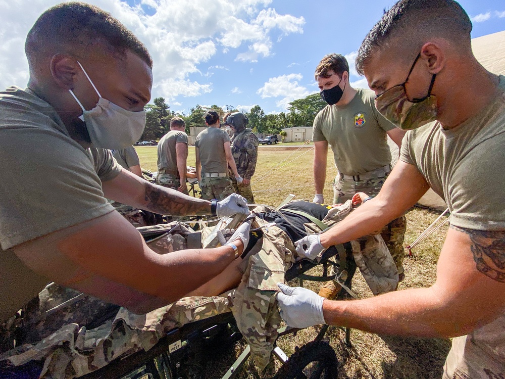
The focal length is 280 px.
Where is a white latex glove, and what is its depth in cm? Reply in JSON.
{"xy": [300, 306], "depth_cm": 76.3}
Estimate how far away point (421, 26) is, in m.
0.632
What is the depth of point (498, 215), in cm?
53.4
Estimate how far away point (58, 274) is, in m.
0.548
